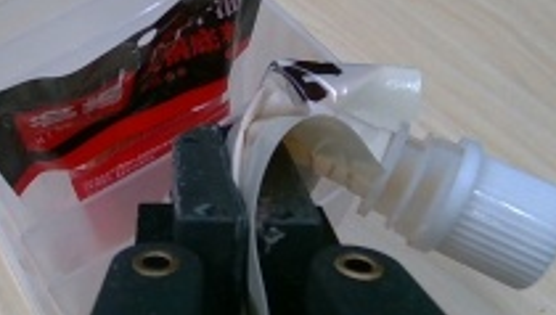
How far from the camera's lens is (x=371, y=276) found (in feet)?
0.23

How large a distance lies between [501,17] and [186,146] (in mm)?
322

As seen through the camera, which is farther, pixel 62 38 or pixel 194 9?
pixel 62 38

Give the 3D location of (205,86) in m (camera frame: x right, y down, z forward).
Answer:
(-0.029, -0.028, 0.222)

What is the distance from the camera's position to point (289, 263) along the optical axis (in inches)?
3.17

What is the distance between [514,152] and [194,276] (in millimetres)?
287

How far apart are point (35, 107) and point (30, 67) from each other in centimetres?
15.2

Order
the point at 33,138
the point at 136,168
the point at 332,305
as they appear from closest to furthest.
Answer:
1. the point at 332,305
2. the point at 33,138
3. the point at 136,168

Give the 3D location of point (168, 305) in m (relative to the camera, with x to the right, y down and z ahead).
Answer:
(-0.012, 0.016, 0.063)

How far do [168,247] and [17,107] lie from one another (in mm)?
109

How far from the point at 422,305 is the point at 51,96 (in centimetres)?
13.3

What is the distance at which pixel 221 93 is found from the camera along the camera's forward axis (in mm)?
230

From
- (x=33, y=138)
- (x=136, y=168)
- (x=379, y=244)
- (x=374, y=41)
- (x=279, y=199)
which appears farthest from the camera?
(x=374, y=41)

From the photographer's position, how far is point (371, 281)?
0.07 metres

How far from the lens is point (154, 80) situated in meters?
0.21

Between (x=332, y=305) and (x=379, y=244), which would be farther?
(x=379, y=244)

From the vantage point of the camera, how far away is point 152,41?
178mm

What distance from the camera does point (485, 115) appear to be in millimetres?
335

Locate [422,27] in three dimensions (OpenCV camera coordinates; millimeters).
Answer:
(85, -79, 368)

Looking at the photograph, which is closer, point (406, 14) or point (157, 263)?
point (157, 263)

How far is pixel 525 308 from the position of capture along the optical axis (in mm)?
281

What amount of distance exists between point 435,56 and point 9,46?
244 millimetres

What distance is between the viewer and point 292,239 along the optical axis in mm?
81
